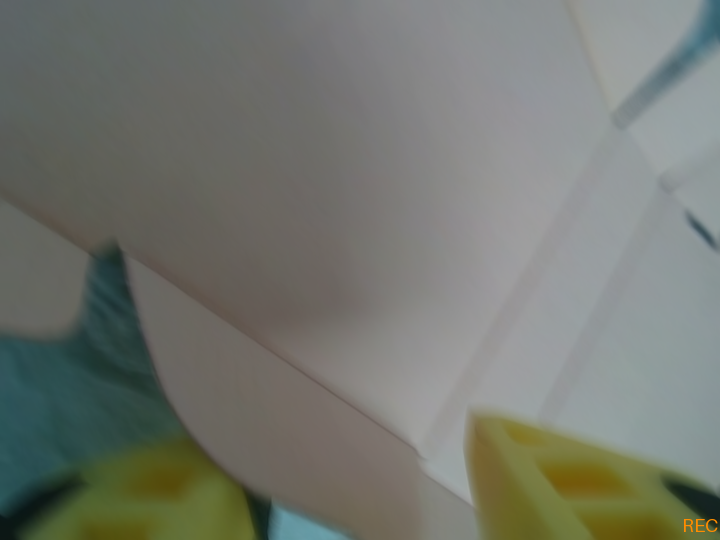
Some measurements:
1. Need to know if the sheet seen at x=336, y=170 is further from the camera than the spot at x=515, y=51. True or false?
false
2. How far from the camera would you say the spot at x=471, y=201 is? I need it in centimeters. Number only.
13.3
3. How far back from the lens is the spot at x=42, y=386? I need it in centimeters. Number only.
8.0
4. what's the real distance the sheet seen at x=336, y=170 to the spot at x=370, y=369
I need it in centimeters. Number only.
5.5
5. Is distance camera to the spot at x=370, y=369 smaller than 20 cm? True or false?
true
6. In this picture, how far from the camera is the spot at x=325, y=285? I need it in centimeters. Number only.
11.0
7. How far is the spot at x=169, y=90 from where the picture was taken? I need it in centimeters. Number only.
8.3
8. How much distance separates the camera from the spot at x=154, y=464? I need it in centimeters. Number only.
7.0
